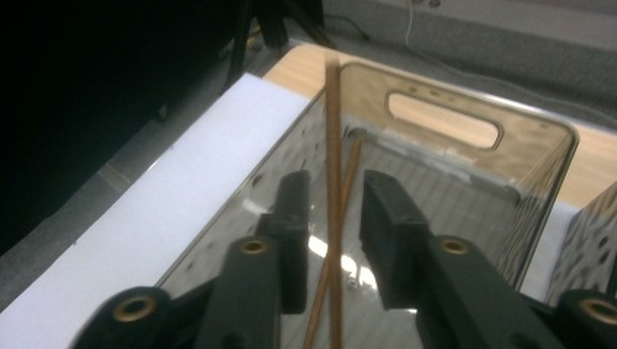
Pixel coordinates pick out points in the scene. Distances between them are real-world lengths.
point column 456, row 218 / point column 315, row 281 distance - 4.6 inches
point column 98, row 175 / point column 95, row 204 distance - 4.3 inches
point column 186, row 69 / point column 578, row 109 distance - 58.0 inches
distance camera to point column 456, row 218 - 9.4 inches
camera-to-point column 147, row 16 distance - 42.1 inches
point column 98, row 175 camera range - 45.3 inches
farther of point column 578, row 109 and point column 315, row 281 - Point column 578, row 109
